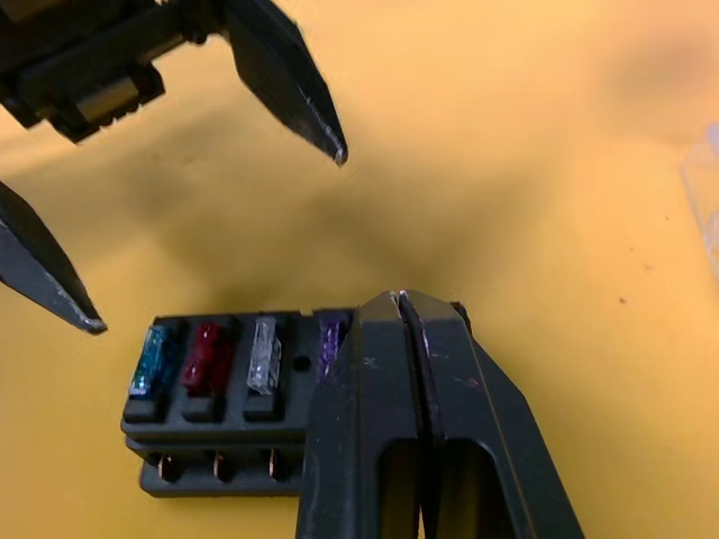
**When the purple fuse located at (333, 328) is pulled away from the blue fuse located at (155, 367), which side of the purple fuse located at (333, 328) goes first, right or left?**
right

**To close the gap between the purple fuse located at (333, 328) and the blue fuse located at (155, 367) by moving only the purple fuse located at (333, 328), which way should the arm slide it in the image, right or left?**
left

